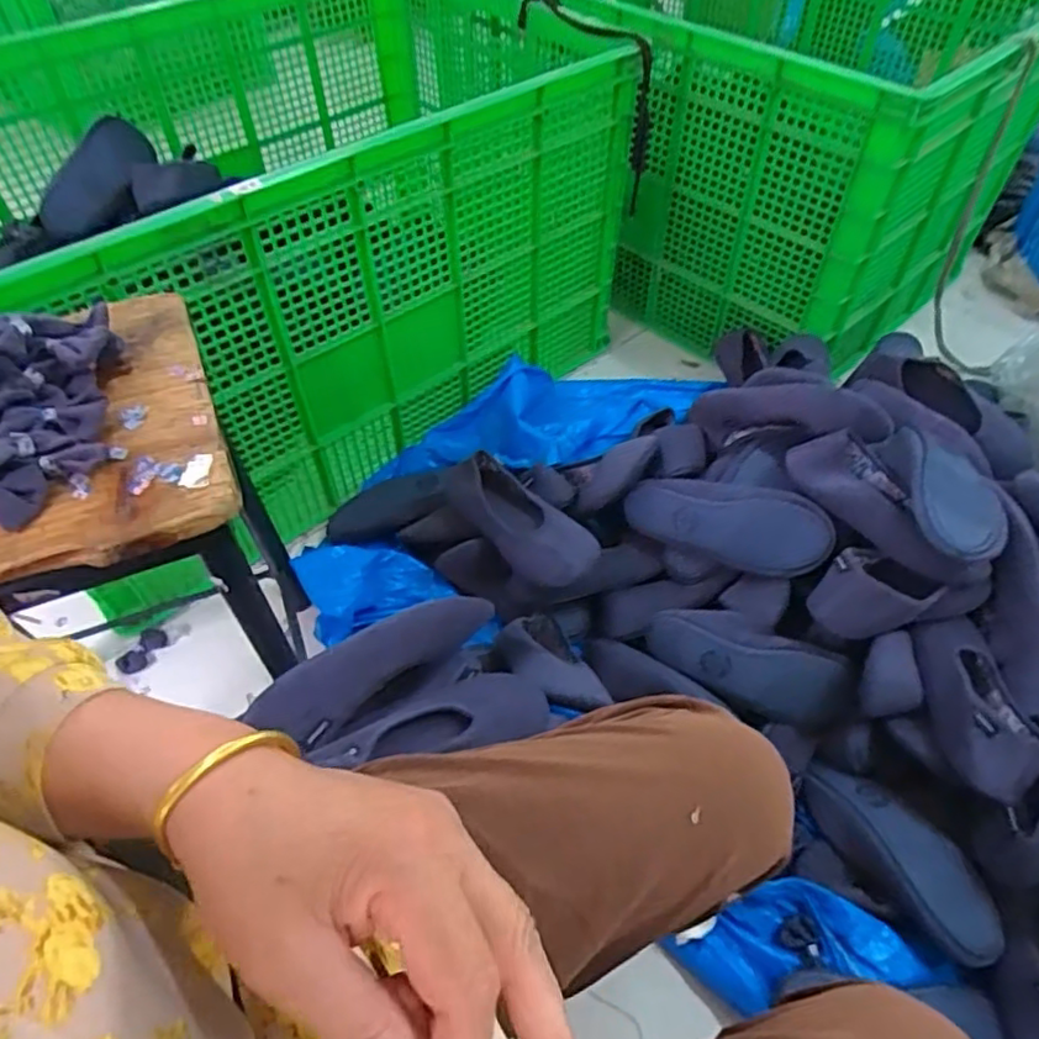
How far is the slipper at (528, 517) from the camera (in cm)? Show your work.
Opposite edges: (445, 472), (584, 577)
Real size across the line of sight ≈ 23.4 cm
Size in pixels = √((584 - 445)² + (577 - 472)²) = 174 px
Focal length ≈ 710 px
Distance = focal length · real size / size in pixels = 710 · 23.4 / 174 = 95.5 cm
